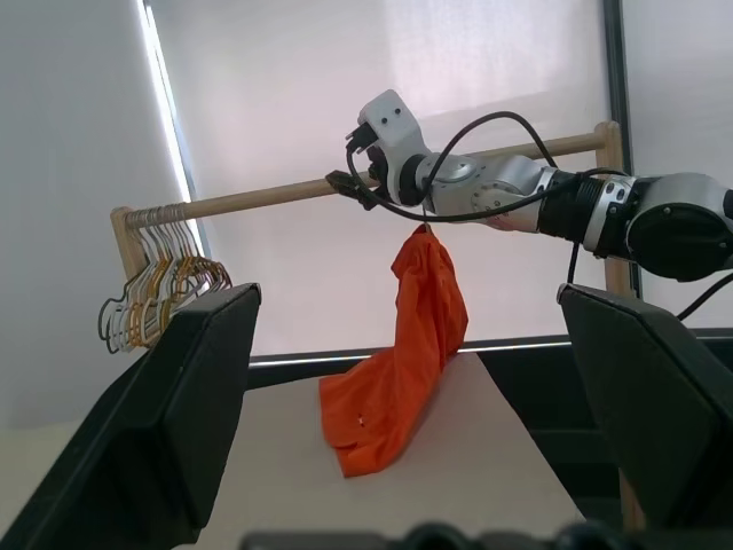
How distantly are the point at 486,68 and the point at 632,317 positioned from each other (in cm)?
114.6

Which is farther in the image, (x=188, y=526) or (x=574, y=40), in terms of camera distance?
(x=574, y=40)

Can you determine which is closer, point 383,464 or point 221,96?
point 383,464

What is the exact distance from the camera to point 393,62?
1.10 m

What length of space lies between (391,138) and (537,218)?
0.17m

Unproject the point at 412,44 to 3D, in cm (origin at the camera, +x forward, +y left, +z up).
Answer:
(108.2, -11.5, 56.3)

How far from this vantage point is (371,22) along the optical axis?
108.0 centimetres

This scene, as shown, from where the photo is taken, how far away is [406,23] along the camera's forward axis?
3.506ft

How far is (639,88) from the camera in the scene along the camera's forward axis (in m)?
1.01

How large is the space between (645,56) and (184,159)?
3.830 ft

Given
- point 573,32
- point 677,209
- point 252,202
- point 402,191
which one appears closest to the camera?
point 677,209

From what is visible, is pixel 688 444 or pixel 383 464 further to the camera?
pixel 383 464

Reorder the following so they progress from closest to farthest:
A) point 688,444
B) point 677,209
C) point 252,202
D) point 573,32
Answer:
point 688,444 → point 677,209 → point 252,202 → point 573,32

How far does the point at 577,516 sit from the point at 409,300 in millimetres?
296

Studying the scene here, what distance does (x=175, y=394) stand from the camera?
0.06m

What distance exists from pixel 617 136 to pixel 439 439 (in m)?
0.45

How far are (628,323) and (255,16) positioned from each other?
126.1 centimetres

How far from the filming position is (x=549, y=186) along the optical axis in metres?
0.38

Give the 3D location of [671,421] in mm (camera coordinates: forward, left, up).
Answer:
(68, -47, -22)

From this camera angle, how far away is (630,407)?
7.8 centimetres

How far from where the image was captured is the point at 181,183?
129.7 cm

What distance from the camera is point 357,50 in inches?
43.66

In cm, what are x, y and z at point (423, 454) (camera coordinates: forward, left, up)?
(50.1, -6.4, -19.8)
